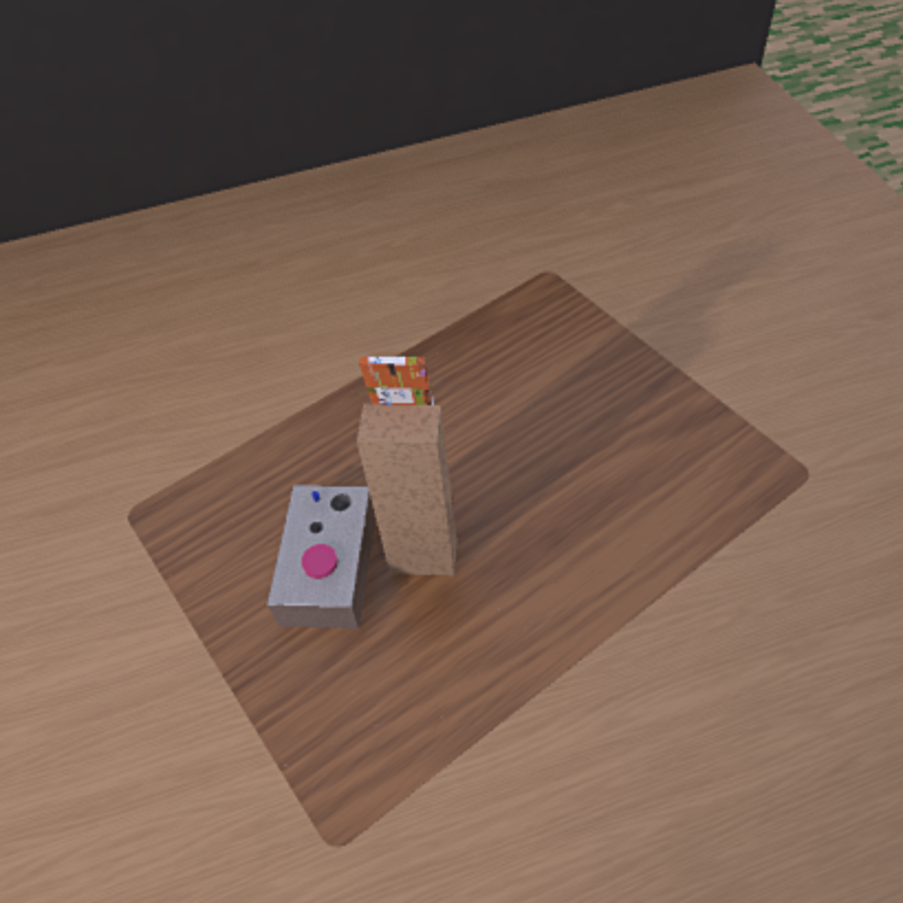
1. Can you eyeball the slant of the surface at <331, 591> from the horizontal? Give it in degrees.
0 degrees.
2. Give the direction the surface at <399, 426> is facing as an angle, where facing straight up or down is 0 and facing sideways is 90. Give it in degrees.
0 degrees.
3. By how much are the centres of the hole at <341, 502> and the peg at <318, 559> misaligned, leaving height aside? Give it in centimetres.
6.0 cm.
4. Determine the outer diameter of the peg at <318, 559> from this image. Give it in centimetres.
2.9 cm.
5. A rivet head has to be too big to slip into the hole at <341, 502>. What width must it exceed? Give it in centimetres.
1.8 cm.
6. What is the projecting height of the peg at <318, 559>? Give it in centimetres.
0.6 cm.
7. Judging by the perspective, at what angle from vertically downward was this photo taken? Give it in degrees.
37 degrees.
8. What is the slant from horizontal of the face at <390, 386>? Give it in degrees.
79 degrees.
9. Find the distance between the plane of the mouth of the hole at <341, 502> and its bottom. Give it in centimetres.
1.9 cm.
